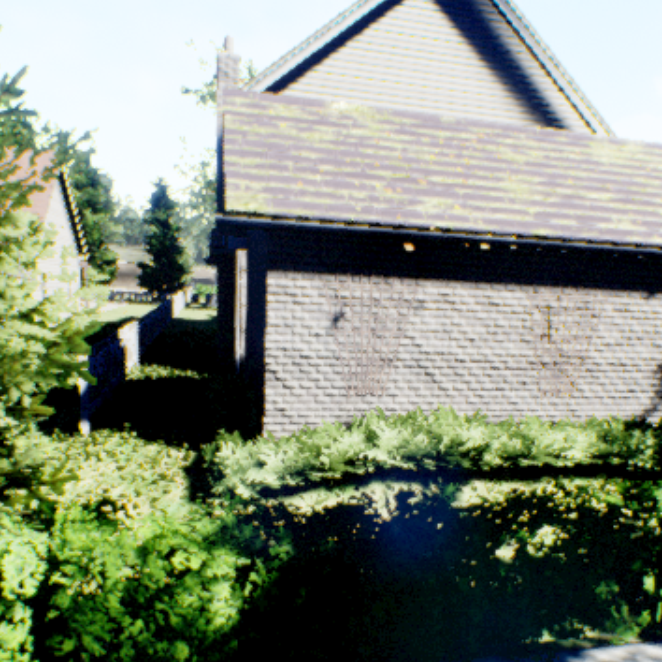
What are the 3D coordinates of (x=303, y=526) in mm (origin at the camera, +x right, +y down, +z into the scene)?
(-250, 1907, 5606)

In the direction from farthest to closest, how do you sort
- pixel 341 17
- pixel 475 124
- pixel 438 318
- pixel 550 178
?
pixel 341 17
pixel 475 124
pixel 550 178
pixel 438 318

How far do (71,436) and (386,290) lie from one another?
238 inches

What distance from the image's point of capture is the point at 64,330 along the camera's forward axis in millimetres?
7450

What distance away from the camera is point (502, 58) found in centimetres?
1734

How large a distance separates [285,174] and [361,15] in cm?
850

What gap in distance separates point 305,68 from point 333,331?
31.8 ft

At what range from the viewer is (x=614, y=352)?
1031cm

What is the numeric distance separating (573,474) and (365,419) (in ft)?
12.0

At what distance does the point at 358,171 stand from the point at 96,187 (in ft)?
189

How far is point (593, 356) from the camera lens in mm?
10235

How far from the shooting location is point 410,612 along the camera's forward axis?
5.57m

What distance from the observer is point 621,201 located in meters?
10.9

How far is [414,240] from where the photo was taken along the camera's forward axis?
9121 millimetres

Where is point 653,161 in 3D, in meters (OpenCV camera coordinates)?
(6.53, -3.33, 12.38)

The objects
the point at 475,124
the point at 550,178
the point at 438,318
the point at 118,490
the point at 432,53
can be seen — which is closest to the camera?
the point at 118,490

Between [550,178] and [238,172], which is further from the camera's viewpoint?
[550,178]

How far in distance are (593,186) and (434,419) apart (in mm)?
5523

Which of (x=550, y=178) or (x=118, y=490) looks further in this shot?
(x=550, y=178)

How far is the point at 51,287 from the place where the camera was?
28.4m

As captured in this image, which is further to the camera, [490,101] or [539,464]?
[490,101]

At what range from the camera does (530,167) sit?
1123 cm

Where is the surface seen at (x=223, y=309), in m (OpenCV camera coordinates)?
(-3.10, -0.53, 17.96)
